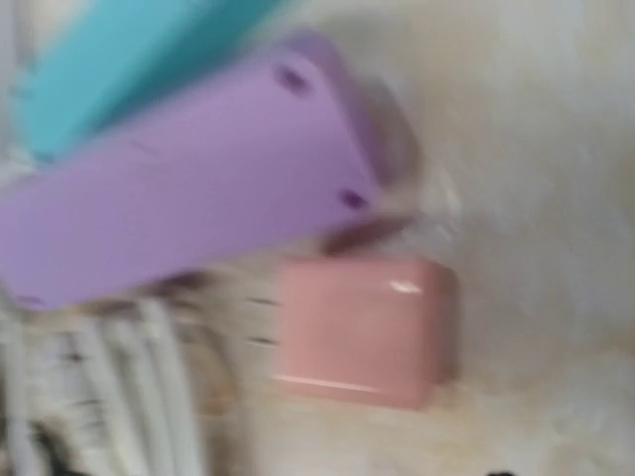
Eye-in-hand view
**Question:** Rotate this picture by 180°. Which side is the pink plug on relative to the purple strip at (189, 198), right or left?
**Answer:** left

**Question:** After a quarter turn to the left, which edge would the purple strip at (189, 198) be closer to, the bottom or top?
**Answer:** bottom

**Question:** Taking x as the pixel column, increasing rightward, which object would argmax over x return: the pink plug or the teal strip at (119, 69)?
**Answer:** the pink plug

